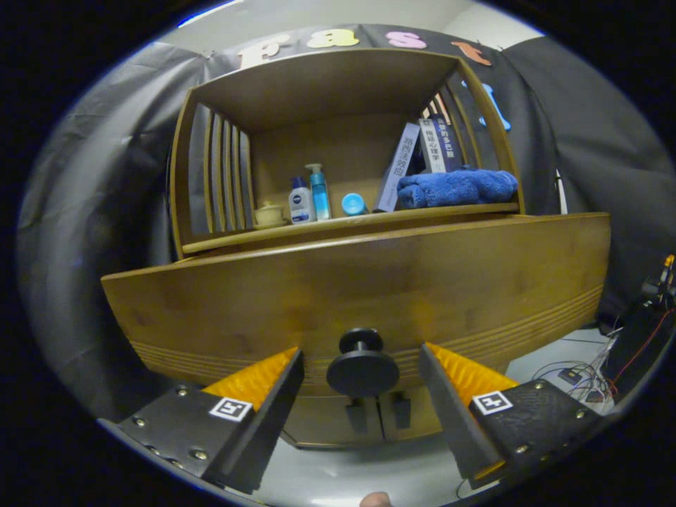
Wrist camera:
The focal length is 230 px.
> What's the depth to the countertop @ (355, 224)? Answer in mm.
About 290 mm
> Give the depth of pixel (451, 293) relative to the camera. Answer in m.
About 0.13 m
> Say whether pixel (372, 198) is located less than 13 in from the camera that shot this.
No
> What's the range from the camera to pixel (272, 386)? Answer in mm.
About 93 mm
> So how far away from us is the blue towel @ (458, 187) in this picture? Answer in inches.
About 11 in
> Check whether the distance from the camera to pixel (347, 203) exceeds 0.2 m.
Yes
